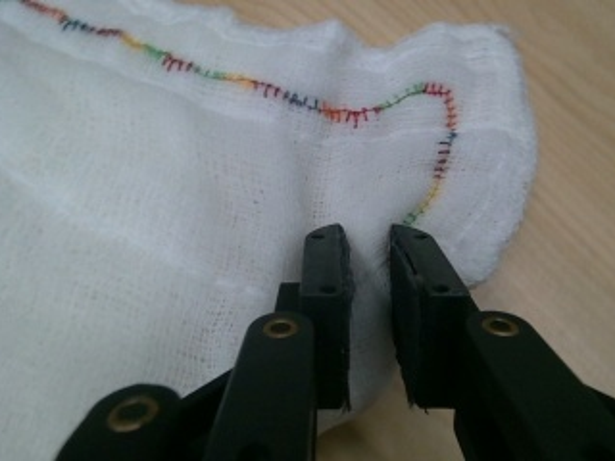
What is the depth value of the surface at (x=346, y=52)? A rough figure will do.
Answer:
~14cm
Can you tell how far the surface at (x=475, y=294) is from the camera? A rough figure will do.
Answer:
~10cm
Kindly provide the distance between the surface at (x=577, y=289) and the surface at (x=52, y=264). A rough figure will do.
Answer:
~14cm
The surface at (x=598, y=385) from the surface at (x=346, y=52), distance? A rough figure will do.
Answer:
~12cm
Find the depth of the surface at (x=52, y=264). A rough figure will do.
Answer:
~10cm
